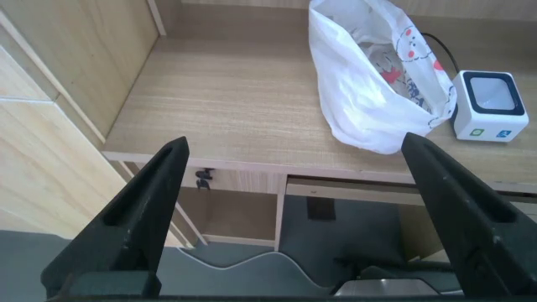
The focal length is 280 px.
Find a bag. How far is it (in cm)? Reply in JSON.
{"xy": [388, 95], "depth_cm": 37.4}
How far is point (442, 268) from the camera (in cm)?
103.3
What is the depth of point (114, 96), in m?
0.495
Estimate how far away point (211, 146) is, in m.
0.473
